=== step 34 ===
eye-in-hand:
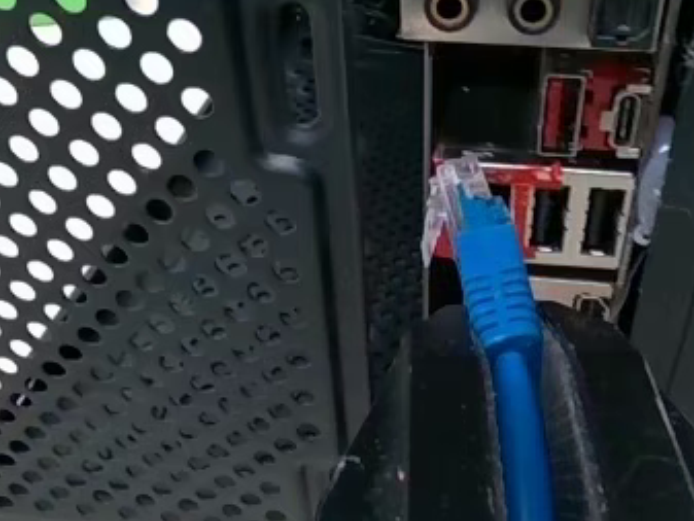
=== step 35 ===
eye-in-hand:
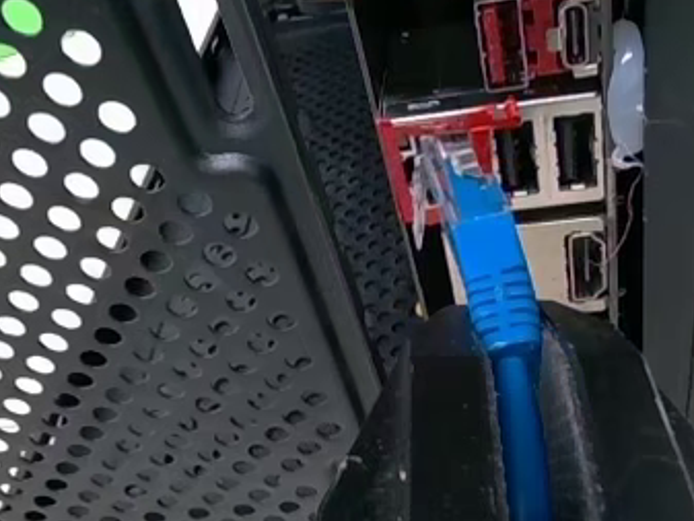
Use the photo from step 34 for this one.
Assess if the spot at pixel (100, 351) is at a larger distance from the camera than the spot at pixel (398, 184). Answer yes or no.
Yes.
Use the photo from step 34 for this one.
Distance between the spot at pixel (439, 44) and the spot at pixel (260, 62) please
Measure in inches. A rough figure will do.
1 inch.
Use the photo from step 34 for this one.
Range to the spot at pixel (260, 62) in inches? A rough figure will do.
5 inches.
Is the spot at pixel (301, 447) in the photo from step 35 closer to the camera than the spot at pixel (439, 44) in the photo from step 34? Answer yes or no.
No.
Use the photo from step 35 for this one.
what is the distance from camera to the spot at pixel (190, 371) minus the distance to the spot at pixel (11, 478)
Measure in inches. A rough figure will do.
-1 inch.
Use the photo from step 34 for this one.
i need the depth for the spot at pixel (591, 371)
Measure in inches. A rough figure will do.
3 inches.
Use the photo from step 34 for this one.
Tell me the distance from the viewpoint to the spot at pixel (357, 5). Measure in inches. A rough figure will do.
4 inches.
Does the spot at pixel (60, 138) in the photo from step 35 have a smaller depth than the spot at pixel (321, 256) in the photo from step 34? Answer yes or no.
Yes.
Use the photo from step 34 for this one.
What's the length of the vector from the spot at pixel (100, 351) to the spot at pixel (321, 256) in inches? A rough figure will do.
2 inches.
